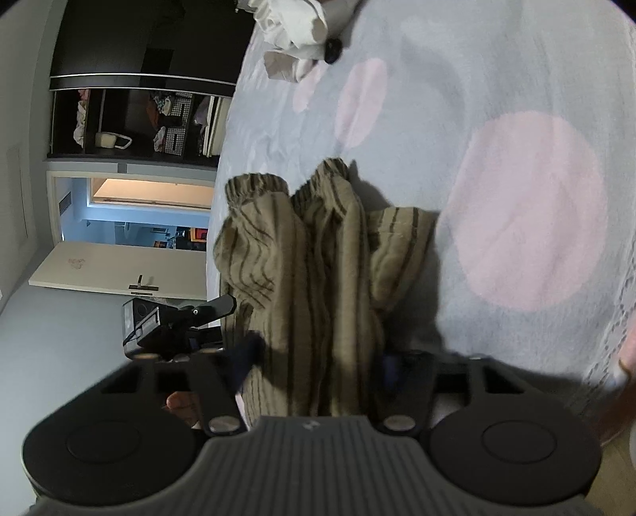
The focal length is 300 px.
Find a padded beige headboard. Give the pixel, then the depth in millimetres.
not found

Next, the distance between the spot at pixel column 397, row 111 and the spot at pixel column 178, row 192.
around 4249mm

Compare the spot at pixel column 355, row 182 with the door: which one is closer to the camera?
the spot at pixel column 355, row 182

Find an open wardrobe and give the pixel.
column 139, row 119

